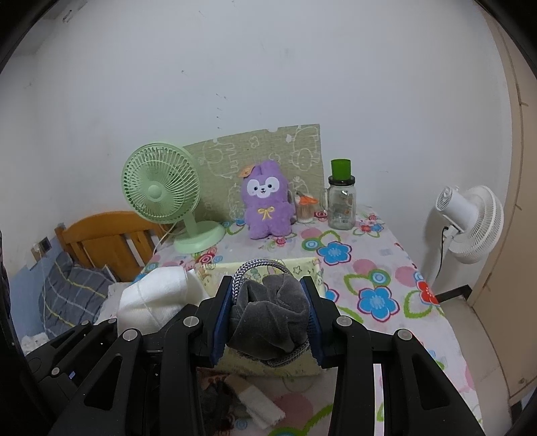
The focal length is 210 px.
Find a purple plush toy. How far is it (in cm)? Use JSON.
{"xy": [269, 212], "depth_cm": 54.5}
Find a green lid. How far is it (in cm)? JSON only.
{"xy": [340, 165], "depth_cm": 47.0}
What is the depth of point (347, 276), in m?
0.388
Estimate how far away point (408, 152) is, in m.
0.542
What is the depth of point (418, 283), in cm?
32.0
